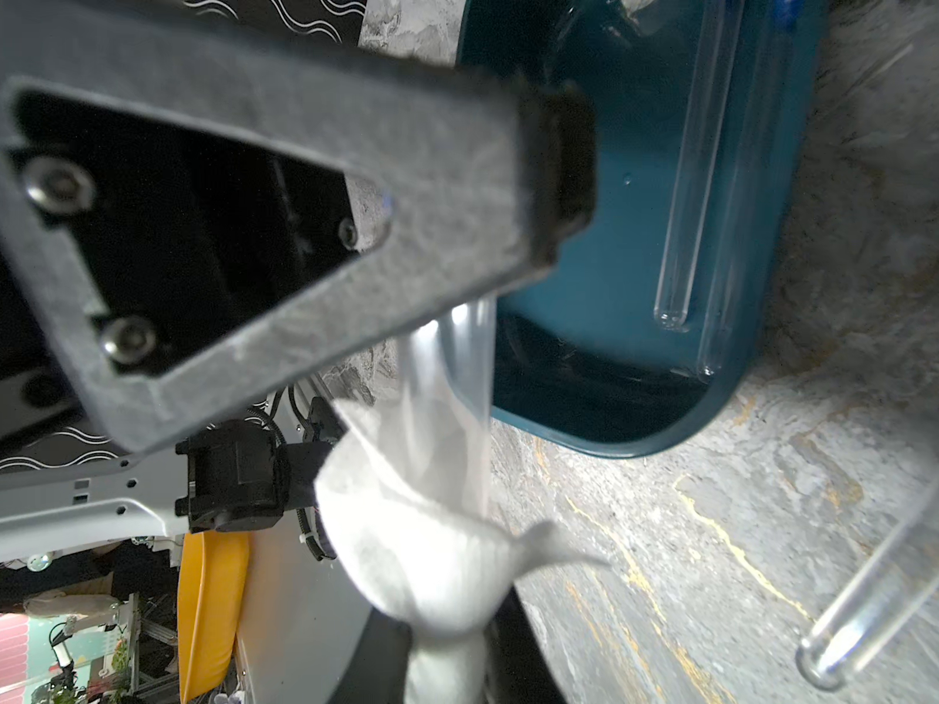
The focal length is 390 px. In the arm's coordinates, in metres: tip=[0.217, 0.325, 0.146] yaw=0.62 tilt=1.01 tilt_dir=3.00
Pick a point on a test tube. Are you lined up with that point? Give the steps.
Test tube: pixel (845, 646)
Going straight down, the gripper lands at: (680, 497)
Offset right in the picture ~ 0.050 m
Offset up in the picture ~ -0.040 m
Picture right, in the arm's axes = (cos(yaw), sin(yaw)) = (cos(0.62), sin(0.62)) = (0.814, 0.581)
Picture up, in the arm's axes = (-sin(yaw), cos(yaw)) = (-0.581, 0.814)
Move = offset right * picture right + offset up * picture up = 0.050 * (0.814, 0.581) + (-0.040) * (-0.581, 0.814) = (0.064, -0.004) m
Goal = tip + move = (0.217, 0.325) + (0.064, -0.004) = (0.281, 0.321) m
Length of the move = sqrt(0.064**2 + (-0.004)**2) = 0.064 m
Lined up (within 0.02 m)? 0.064 >= 0.02, so no
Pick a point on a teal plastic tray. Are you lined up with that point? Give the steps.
Teal plastic tray: pixel (627, 341)
Going straight down, the gripper lands at: (680, 497)
Offset right in the picture ~ -0.019 m
Offset up in the picture ~ 0.071 m
Picture right, in the arm's axes = (cos(yaw), sin(yaw)) = (cos(0.62), sin(0.62)) = (0.814, 0.581)
Picture up, in the arm's axes = (-sin(yaw), cos(yaw)) = (-0.581, 0.814)
Move = offset right * picture right + offset up * picture up = -0.019 * (0.814, 0.581) + 0.071 * (-0.581, 0.814) = (-0.057, 0.047) m
Goal = tip + move = (0.217, 0.325) + (-0.057, 0.047) = (0.160, 0.372) m
Length of the move = sqrt((-0.057)**2 + 0.047**2) = 0.074 m
Lined up (within 0.02 m)? 0.074 >= 0.02, so no
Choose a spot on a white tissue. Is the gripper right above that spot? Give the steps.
White tissue: pixel (431, 561)
Going straight down, the gripper lands at: (680, 497)
Offset right in the picture ~ 0.015 m (measured in the arm's xy plane; from this camera angle, the point appears left of the landing spot)
Offset up in the picture ~ 0.009 m (measured in the arm's xy plane; from this camera angle, the point appears below the landing spot)
Picture right, in the arm's axes = (cos(yaw), sin(yaw)) = (cos(0.62), sin(0.62)) = (0.814, 0.581)
Picture up, in the arm's axes = (-sin(yaw), cos(yaw)) = (-0.581, 0.814)
Move = offset right * picture right + offset up * picture up = 0.015 * (0.814, 0.581) + 0.009 * (-0.581, 0.814) = (0.007, 0.016) m
Goal = tip + move = (0.217, 0.325) + (0.007, 0.016) = (0.224, 0.341) m
Length of the move = sqrt(0.007**2 + 0.016**2) = 0.017 m
Lined up (within 0.02 m)? 0.017 < 0.02, so yes
